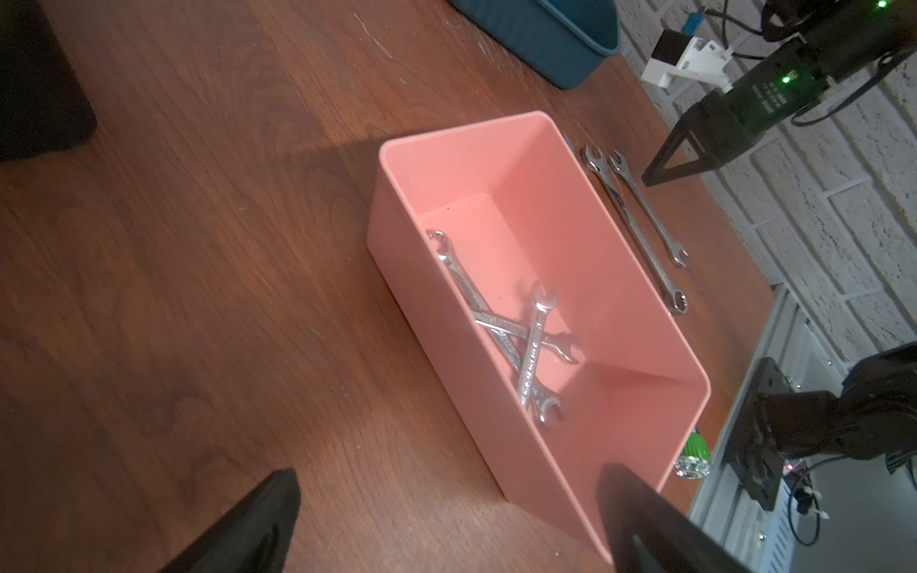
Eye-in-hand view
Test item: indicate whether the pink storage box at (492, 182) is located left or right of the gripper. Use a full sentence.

From the hand's current position, the pink storage box at (492, 182) is to the right.

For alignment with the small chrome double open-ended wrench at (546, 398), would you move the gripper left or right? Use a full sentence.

Relative to my fingers, the small chrome double open-ended wrench at (546, 398) is on my right.

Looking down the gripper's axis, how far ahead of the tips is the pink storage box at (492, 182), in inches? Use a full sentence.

Projected onto the approach axis, the distance from the fingertips to the pink storage box at (492, 182) comes to 9.6 in.

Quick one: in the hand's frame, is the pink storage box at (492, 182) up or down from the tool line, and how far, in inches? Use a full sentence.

The up/down offset of the pink storage box at (492, 182) from the tool axis, in the end effector's frame, is 1.5 in up.

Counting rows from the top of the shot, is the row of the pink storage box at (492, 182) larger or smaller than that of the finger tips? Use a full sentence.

The row number is smaller for the pink storage box at (492, 182).

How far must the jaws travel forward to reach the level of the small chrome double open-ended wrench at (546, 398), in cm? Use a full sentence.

Looking down the gripper's axis, the fingertips are behind the small chrome double open-ended wrench at (546, 398) by 13.3 cm.

